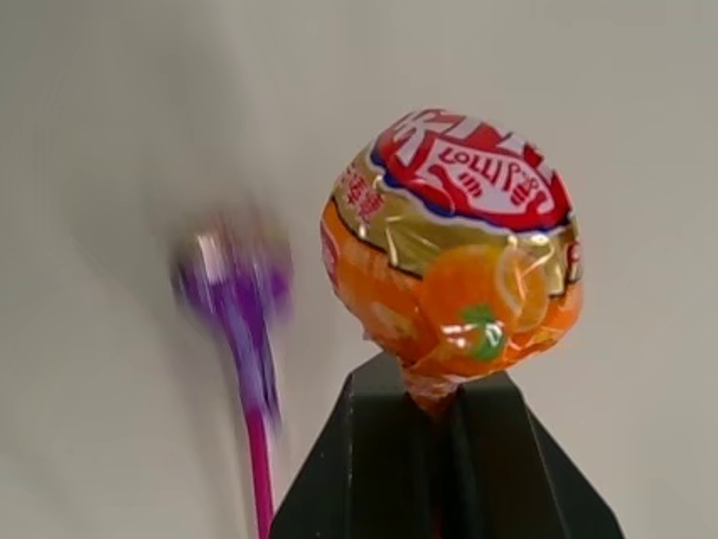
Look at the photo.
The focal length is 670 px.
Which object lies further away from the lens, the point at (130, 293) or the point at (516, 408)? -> the point at (130, 293)
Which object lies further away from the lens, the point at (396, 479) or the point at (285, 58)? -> the point at (285, 58)
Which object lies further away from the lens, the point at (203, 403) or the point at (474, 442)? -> the point at (203, 403)
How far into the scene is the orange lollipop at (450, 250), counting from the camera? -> about 67 mm
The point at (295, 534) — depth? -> about 63 mm
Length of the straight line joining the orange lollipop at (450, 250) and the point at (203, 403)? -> about 98 mm
